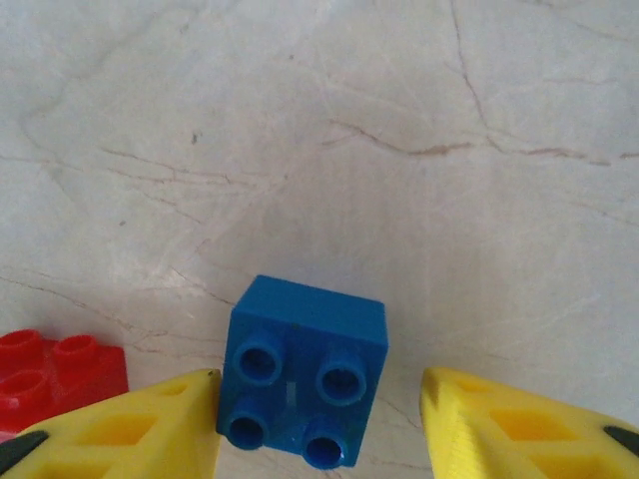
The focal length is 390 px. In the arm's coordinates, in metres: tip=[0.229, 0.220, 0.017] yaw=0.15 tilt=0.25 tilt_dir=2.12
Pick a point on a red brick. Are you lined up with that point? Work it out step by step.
Red brick: pixel (60, 370)
Where the gripper would land: (321, 388)
Error right in the picture ≈ -0.061 m
Error up in the picture ≈ 0.005 m
Picture right, in the arm's axes = (cos(yaw), sin(yaw)) = (cos(0.15), sin(0.15)) = (0.989, 0.149)
Picture up, in the arm's axes = (-sin(yaw), cos(yaw)) = (-0.149, 0.989)
Move = error right · picture right + error up · picture up = -0.061 · (0.989, 0.149) + 0.005 · (-0.149, 0.989) = (-0.061, -0.004) m
Goal = tip + move = (0.229, 0.220) + (-0.061, -0.004) = (0.168, 0.216) m
Length of the move = √((-0.061)² + (-0.004)²) = 0.061 m
Lined up (within 0.02 m)? 0.061 ≥ 0.02, so no
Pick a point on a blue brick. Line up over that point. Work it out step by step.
Blue brick: pixel (305, 340)
Where the gripper would land: (321, 388)
Error right in the picture ≈ -0.001 m
Error up in the picture ≈ 0.019 m
Picture right, in the arm's axes = (cos(yaw), sin(yaw)) = (cos(0.15), sin(0.15)) = (0.989, 0.149)
Picture up, in the arm's axes = (-sin(yaw), cos(yaw)) = (-0.149, 0.989)
Move = error right · picture right + error up · picture up = -0.001 · (0.989, 0.149) + 0.019 · (-0.149, 0.989) = (-0.004, 0.019) m
Goal = tip + move = (0.229, 0.220) + (-0.004, 0.019) = (0.225, 0.239) m
Length of the move = √((-0.004)² + 0.019²) = 0.019 m
Lined up before moving (within 0.02 m)? 0.019 < 0.02, so yes
